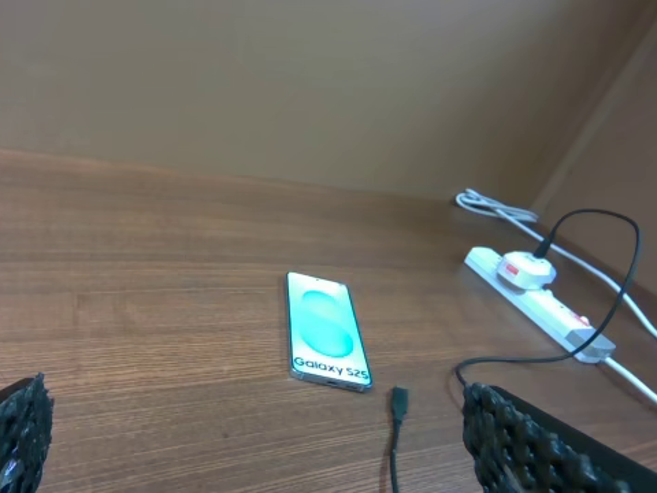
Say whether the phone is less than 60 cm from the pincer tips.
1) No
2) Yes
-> 2) Yes
